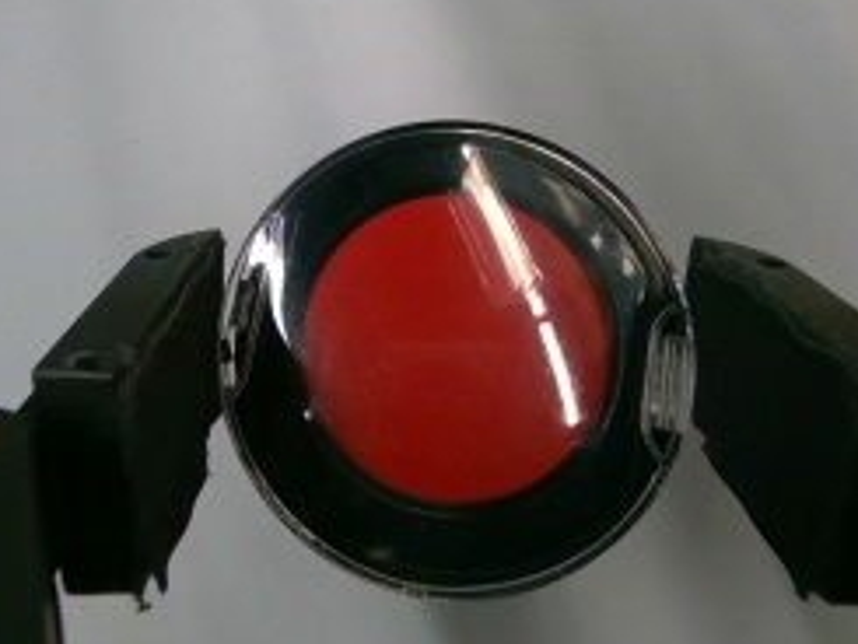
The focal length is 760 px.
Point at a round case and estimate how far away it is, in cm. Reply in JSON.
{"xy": [460, 355], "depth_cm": 8.3}
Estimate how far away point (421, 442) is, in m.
0.080
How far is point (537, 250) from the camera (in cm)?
8.6
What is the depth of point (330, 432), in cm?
8.0
